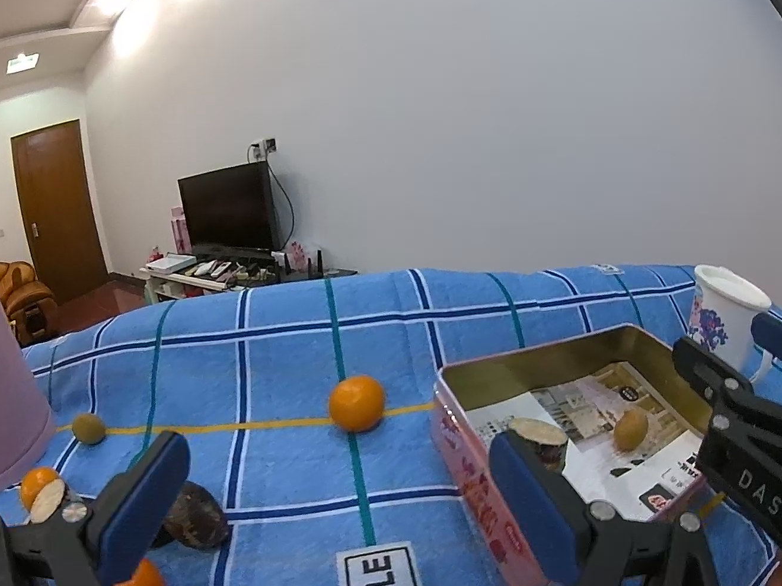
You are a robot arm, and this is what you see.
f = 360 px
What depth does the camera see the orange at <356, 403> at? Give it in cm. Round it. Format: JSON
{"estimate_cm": 23}
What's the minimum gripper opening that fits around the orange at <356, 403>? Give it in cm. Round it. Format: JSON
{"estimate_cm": 4}
